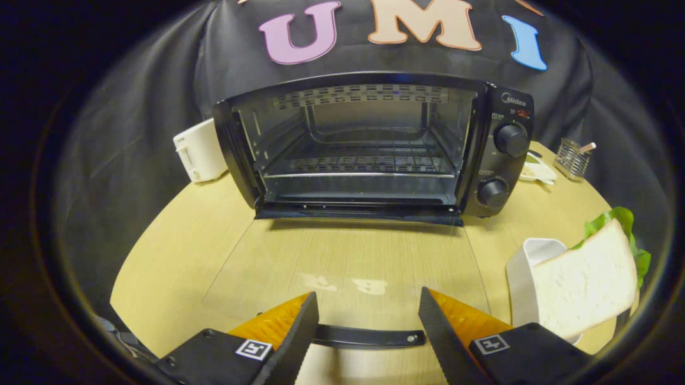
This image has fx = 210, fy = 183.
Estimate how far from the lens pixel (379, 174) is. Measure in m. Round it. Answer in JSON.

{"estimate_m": 0.24}

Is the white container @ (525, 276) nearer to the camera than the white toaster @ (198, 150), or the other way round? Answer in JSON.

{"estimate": "white container"}

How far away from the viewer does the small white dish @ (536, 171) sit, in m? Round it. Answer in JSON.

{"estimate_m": 0.31}

